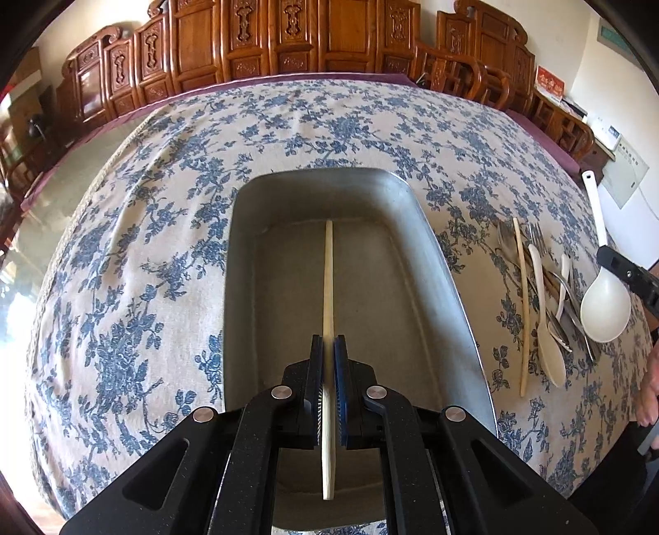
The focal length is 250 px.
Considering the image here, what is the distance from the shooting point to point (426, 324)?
16.8 cm

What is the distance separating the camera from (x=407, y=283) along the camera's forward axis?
0.616 ft

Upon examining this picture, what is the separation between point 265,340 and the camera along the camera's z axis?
6.31 inches

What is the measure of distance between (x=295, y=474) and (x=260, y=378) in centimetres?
6.6

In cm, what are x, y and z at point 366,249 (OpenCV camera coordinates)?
(3.0, -2.4, 20.1)

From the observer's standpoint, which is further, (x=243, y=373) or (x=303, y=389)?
(x=243, y=373)

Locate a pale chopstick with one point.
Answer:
(328, 271)

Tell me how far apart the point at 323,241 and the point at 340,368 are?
0.420 ft

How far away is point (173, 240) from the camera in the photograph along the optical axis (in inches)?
8.04

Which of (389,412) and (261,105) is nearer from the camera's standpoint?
(389,412)

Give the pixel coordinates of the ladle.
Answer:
[606,308]

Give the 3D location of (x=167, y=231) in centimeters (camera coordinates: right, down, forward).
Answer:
(-15.8, -4.7, 20.9)

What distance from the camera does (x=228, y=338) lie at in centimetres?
11.3

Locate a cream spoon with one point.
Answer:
(550, 350)

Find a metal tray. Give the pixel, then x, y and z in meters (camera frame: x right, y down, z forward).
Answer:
[434, 248], at (0.063, -0.019, 0.143)

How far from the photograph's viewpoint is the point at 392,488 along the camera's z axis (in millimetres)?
44

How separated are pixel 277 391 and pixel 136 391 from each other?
143mm

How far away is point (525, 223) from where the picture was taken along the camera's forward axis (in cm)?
24.1

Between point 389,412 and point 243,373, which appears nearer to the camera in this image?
point 389,412

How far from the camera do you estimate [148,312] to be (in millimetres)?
167

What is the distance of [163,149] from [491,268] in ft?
1.487
